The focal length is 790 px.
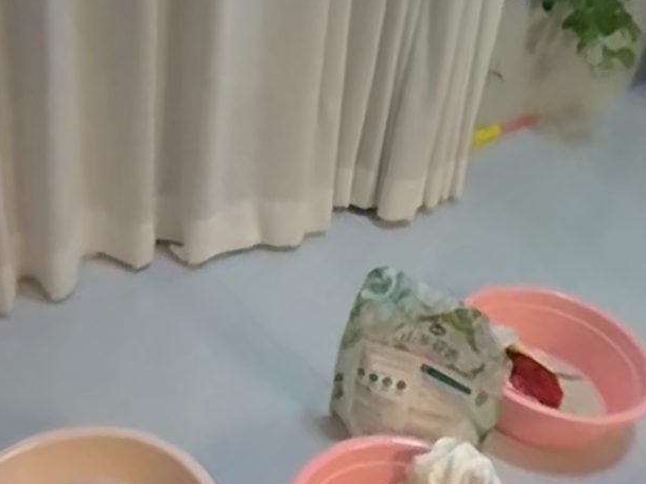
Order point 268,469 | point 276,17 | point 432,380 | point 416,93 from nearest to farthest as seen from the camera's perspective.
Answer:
point 432,380 < point 268,469 < point 276,17 < point 416,93

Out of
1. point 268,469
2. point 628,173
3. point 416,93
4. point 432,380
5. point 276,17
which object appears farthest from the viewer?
point 628,173

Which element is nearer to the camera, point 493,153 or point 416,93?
point 416,93

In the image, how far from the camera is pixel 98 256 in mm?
1344

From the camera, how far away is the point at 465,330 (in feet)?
3.372

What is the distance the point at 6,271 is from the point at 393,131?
77.6 cm

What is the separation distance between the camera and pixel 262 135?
4.640 feet

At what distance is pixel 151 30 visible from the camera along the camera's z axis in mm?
1258

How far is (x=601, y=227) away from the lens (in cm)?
249.4

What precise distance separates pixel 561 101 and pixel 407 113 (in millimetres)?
842

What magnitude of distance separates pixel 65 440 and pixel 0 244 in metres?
0.390

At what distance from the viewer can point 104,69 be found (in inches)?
49.17

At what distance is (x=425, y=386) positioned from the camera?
1.088 meters

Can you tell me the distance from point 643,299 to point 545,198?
0.404 m

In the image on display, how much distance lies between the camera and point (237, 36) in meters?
1.327

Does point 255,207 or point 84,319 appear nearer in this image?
point 84,319

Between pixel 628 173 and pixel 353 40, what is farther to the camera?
pixel 628 173

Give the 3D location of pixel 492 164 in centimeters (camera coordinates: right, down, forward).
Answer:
(52.9, -24.5, 255.7)

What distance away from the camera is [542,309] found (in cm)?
136.6

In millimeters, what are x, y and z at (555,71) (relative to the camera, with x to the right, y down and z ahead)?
(619, -461, 2196)

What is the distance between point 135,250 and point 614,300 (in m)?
1.648

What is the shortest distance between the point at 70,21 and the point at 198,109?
25.7cm

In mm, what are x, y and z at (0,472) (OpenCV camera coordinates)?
(-378, 272, 901)
